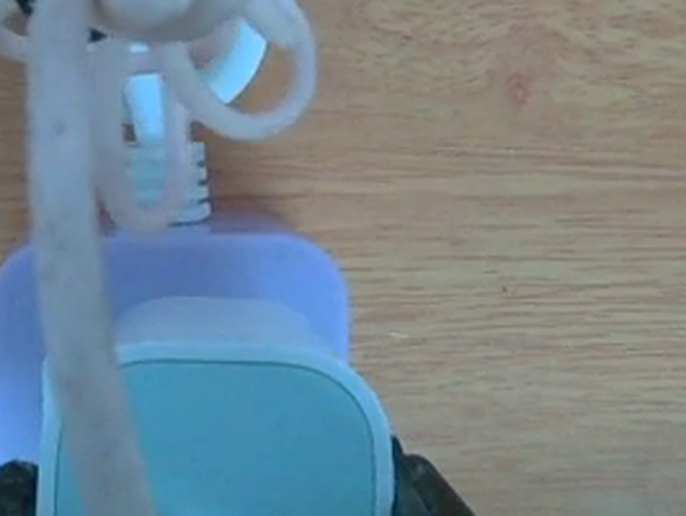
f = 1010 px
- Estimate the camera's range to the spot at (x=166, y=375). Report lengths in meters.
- 0.081 m
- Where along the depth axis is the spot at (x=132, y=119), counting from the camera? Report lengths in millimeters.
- 147 mm
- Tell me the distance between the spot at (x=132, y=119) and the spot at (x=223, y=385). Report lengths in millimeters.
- 75 mm
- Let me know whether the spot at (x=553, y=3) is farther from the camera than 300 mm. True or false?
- false
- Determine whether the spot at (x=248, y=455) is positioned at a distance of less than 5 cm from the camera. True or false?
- false
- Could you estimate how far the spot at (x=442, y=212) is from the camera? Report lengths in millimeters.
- 172 mm
